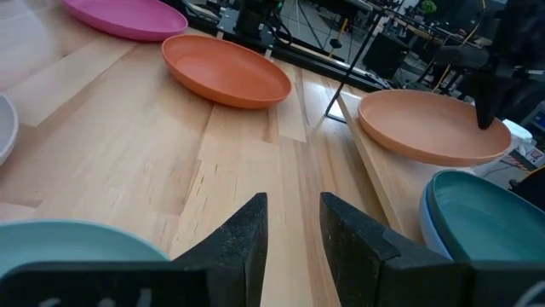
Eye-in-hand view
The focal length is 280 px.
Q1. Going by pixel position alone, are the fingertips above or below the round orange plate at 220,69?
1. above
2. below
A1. 2.

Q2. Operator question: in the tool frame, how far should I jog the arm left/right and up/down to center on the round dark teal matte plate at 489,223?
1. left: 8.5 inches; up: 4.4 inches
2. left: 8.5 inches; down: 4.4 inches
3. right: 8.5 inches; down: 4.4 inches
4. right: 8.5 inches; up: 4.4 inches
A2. 3.

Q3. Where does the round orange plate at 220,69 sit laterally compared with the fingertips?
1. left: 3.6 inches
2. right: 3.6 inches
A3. 1.

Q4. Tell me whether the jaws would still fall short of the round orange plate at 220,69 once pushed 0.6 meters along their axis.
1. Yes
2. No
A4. 2.

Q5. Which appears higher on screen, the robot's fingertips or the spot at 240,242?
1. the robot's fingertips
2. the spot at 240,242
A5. 1.

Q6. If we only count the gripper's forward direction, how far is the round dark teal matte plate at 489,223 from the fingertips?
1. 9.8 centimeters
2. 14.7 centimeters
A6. 2.

